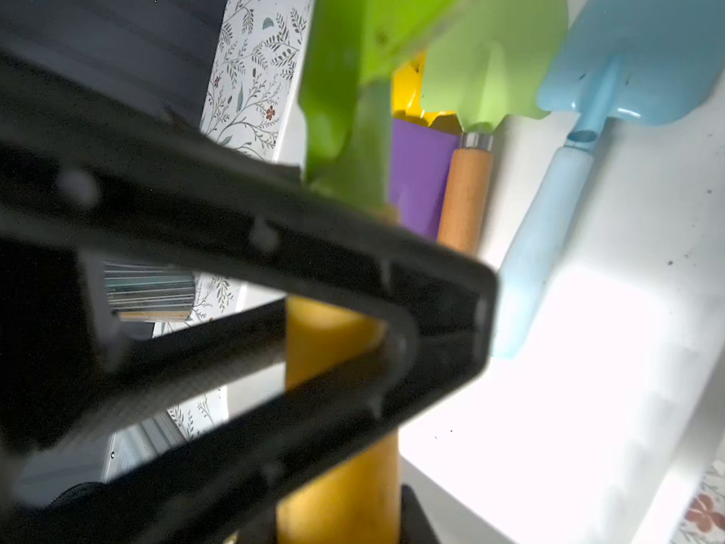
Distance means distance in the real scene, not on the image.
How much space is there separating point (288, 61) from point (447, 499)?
0.386m

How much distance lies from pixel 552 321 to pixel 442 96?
0.132 metres

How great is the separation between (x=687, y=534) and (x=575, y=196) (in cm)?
14.5

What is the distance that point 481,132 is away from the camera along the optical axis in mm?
218

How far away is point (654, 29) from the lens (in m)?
0.186

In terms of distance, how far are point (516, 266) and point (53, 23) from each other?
563mm

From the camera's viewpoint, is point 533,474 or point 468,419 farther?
point 468,419

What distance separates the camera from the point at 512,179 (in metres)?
0.236

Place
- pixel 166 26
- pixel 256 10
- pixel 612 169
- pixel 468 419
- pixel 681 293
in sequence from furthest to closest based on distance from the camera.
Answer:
pixel 166 26, pixel 256 10, pixel 468 419, pixel 612 169, pixel 681 293

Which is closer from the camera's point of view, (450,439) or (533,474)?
(533,474)

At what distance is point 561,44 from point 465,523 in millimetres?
253

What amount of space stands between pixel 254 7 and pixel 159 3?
0.161 meters

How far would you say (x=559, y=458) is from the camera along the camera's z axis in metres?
0.204

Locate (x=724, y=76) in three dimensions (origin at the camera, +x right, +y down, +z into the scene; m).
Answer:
(0.156, -0.078, 0.183)

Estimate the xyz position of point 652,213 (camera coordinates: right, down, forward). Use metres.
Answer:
(0.134, -0.025, 0.192)

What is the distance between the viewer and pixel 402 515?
80 millimetres

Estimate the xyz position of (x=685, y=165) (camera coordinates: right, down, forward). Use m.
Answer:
(0.144, -0.044, 0.187)

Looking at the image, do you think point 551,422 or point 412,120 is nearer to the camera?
point 551,422

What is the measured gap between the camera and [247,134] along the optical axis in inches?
17.33

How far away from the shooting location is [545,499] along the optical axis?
206mm

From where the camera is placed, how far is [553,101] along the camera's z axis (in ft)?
0.680

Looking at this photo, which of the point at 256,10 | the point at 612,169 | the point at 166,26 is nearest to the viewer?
the point at 612,169

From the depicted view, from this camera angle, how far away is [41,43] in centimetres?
44.2
